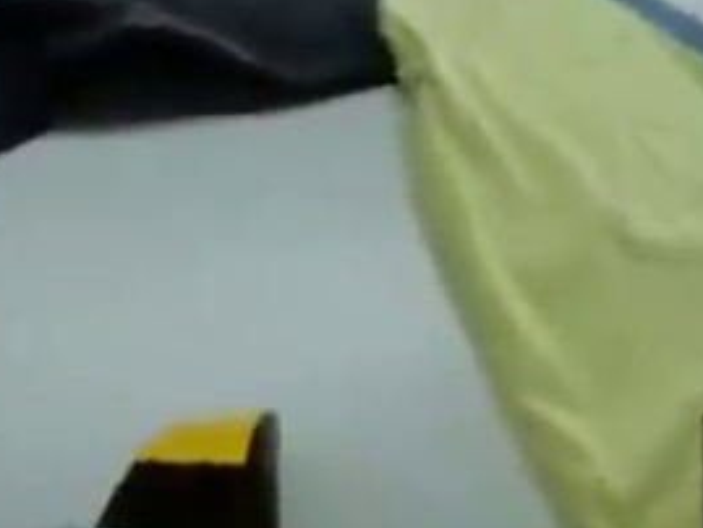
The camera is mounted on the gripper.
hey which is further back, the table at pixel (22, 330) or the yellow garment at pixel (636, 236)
The yellow garment.

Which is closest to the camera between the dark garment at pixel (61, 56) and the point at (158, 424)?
The point at (158, 424).

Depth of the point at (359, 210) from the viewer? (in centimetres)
19.6 cm.

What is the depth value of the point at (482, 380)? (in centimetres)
17.3 cm.

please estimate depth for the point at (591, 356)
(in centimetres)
18.7 cm.

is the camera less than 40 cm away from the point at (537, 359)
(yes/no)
Yes.

